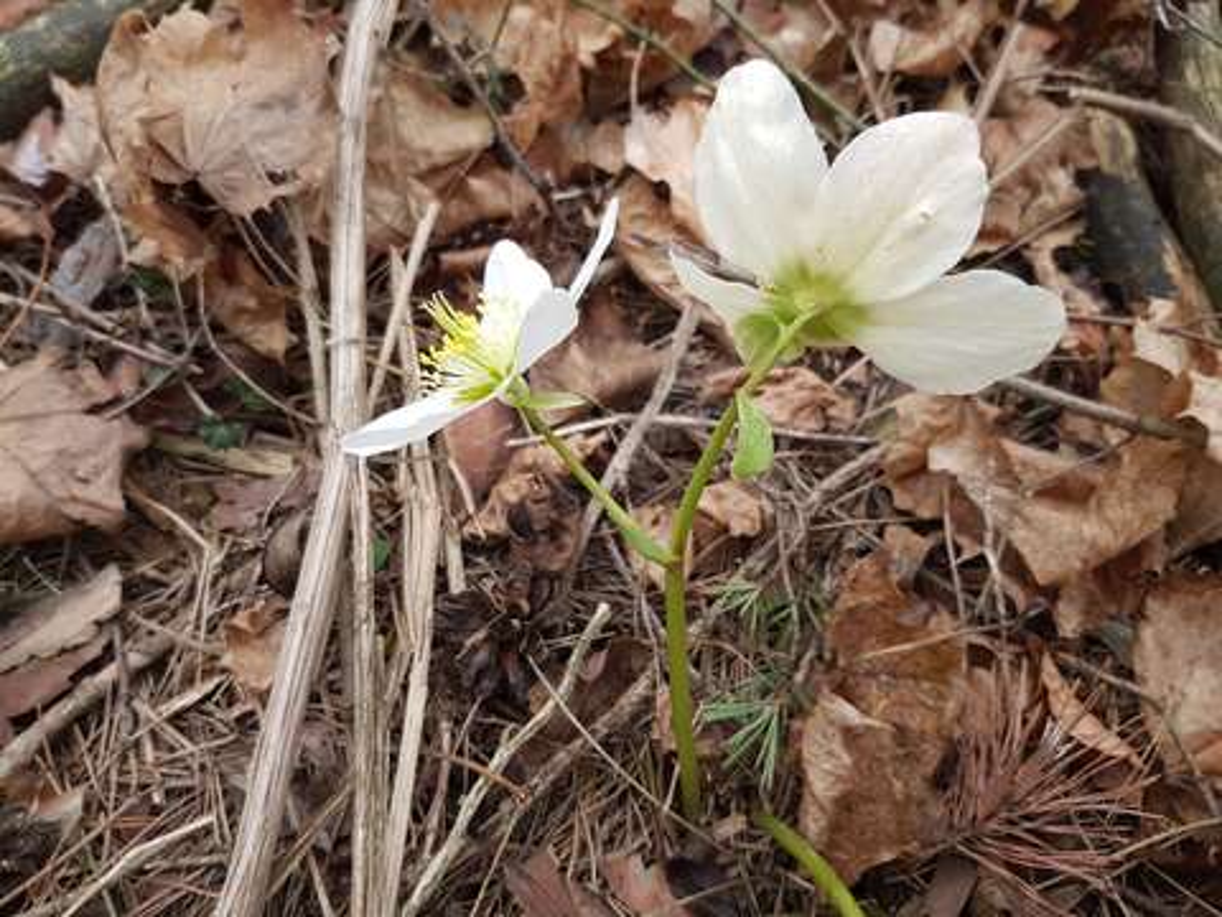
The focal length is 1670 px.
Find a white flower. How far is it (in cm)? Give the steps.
Location: (856, 240)
Opposite edges: (703, 138), (1039, 357)
Span in pixels = √((1039 − 703)² + (357 − 138)²) = 401 px
Real span ≈ 7.0 cm
Distance from the camera = focal length × real span ÷ span in pixels = 1670 × 7.0 ÷ 401 = 29.2 cm
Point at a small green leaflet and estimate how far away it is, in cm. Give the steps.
Location: (752, 439)
Opposite edges: (747, 396), (749, 477)
Span in pixels = √((749 − 747)² + (477 − 396)²) = 81 px
Real span ≈ 1.4 cm
Distance from the camera = focal length × real span ÷ span in pixels = 1670 × 1.4 ÷ 81 = 28.9 cm
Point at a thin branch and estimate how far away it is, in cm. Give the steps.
Location: (1106, 413)
Opposite edges: (999, 383), (1202, 441)
Span in pixels = √((1202 − 999)² + (441 − 383)²) = 211 px
Real span ≈ 4.8 cm
Distance from the camera = focal length × real span ÷ span in pixels = 1670 × 4.8 ÷ 211 = 38.0 cm
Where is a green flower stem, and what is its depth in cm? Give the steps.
Location: (678, 582)
Opposite edges: (683, 811), (795, 322)
Span in pixels = √((795 − 683)² + (811 − 322)²) = 502 px
Real span ≈ 10.0 cm
Distance from the camera = focal length × real span ÷ span in pixels = 1670 × 10.0 ÷ 502 = 33.3 cm
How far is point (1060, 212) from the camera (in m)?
0.445
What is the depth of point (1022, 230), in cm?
44.2
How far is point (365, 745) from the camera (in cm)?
35.2
